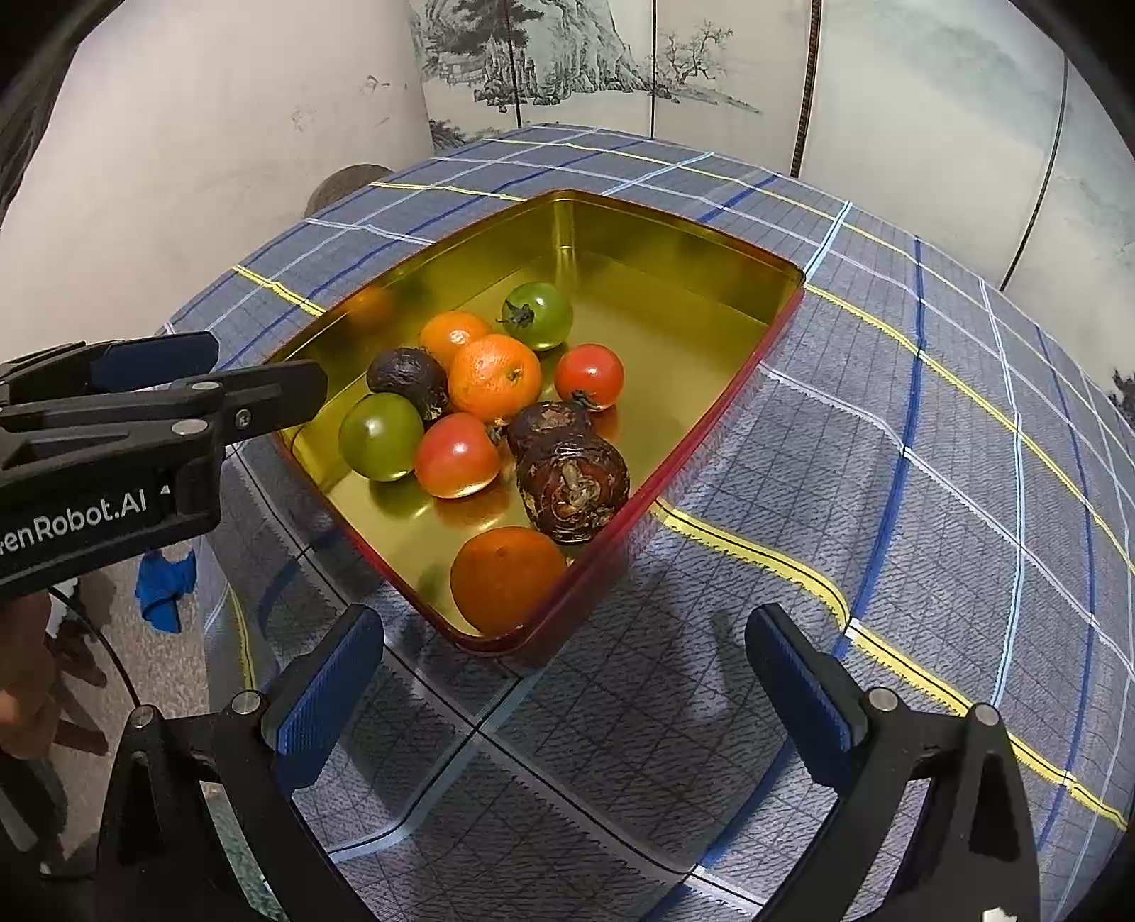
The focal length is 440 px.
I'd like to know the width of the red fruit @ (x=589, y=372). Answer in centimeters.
The red fruit @ (x=589, y=372) measures 2.9 cm across.
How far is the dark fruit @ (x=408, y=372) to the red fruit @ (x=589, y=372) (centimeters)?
A string stretched from the dark fruit @ (x=408, y=372) to the red fruit @ (x=589, y=372) would measure 7.7 cm.
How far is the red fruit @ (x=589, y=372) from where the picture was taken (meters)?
Seen from the camera, the red fruit @ (x=589, y=372) lies at a depth of 0.180 m.
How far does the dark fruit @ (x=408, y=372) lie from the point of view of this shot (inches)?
The dark fruit @ (x=408, y=372) has a depth from the camera of 6.8 in.
